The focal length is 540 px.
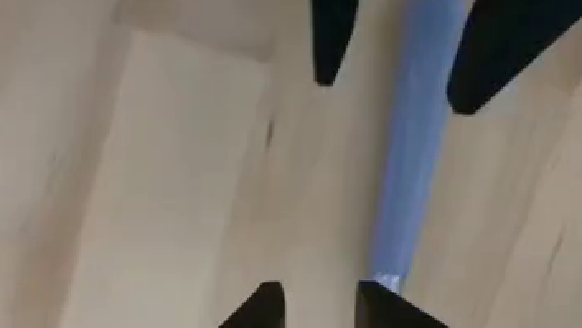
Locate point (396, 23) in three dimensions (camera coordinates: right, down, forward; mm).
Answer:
(30, -40, 158)

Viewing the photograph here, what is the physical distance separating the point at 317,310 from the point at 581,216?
8.9 cm

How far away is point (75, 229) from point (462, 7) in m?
0.130

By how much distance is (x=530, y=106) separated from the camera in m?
0.165

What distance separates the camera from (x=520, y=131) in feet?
0.544

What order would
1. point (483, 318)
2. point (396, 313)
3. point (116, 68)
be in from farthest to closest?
point (483, 318) → point (116, 68) → point (396, 313)

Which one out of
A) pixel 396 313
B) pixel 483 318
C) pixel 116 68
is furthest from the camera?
pixel 483 318

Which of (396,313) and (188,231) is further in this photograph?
(188,231)

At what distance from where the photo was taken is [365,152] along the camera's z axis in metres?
0.162

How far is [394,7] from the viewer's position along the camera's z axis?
0.518ft

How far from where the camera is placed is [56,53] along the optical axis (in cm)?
14.9

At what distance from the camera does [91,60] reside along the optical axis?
15.0cm

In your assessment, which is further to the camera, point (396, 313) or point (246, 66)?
point (246, 66)

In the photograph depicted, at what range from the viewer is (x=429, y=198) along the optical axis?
0.542ft

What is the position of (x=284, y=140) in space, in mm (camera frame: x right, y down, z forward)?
(-2, -7, 159)

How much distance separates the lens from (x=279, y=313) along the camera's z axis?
0.290 feet

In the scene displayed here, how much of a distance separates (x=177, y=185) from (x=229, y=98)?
30mm

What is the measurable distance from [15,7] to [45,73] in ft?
0.061

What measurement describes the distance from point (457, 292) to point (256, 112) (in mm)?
85

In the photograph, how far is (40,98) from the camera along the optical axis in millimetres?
150

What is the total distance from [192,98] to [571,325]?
0.142 m

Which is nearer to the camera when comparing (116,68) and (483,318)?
(116,68)

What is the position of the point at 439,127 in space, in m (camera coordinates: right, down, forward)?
(0.044, -0.011, 0.163)
